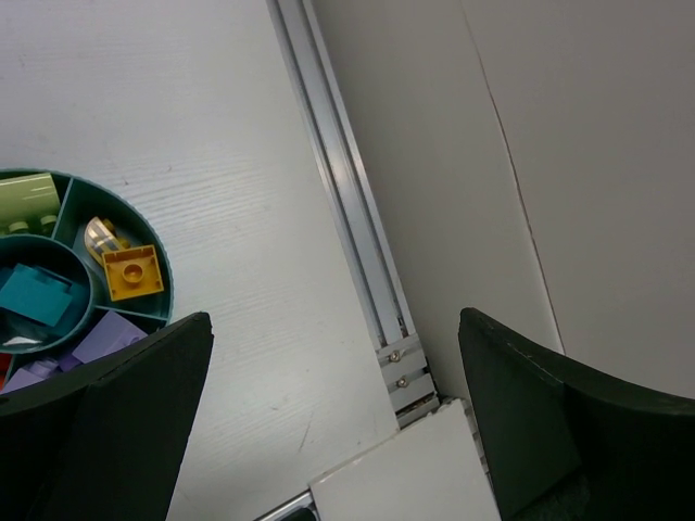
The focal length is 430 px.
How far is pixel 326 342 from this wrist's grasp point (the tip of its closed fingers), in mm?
278

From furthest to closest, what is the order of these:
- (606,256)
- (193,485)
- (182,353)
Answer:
(193,485), (606,256), (182,353)

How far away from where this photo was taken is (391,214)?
1.595 ft

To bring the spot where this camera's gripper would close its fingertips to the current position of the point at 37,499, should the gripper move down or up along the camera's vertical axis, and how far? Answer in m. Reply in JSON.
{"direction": "down", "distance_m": 0.018}

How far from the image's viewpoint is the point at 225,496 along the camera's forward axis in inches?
14.25

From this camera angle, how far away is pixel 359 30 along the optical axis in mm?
450

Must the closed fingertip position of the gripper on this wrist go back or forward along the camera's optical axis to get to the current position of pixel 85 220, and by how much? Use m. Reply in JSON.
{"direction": "forward", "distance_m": 0.143}

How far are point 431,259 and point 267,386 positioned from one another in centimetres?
21.1

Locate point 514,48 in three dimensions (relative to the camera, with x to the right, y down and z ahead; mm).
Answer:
(128, -168, 331)

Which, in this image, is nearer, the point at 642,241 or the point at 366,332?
the point at 642,241

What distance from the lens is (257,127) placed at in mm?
417

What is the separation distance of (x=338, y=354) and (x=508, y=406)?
1.085ft

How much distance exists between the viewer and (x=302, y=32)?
47.1 centimetres

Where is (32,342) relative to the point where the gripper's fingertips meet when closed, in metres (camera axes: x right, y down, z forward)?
(-0.172, 0.025, 0.087)

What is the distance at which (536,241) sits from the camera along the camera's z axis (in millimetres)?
362

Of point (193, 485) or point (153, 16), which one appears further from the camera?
point (153, 16)

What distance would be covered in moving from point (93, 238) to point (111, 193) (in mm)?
43

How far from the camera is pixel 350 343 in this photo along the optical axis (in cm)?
43.2

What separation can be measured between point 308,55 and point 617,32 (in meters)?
0.303

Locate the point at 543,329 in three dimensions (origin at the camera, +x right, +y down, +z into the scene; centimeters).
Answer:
(17.2, 5.8, 37.9)

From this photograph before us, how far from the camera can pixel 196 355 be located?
0.132 meters

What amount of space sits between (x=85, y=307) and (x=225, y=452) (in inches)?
7.22

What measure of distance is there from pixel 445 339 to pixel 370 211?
0.164 metres

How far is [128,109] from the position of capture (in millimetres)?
365

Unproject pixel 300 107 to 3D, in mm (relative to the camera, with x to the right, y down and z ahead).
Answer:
(-52, -162, 447)

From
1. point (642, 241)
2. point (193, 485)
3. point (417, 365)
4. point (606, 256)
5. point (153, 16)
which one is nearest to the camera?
point (642, 241)
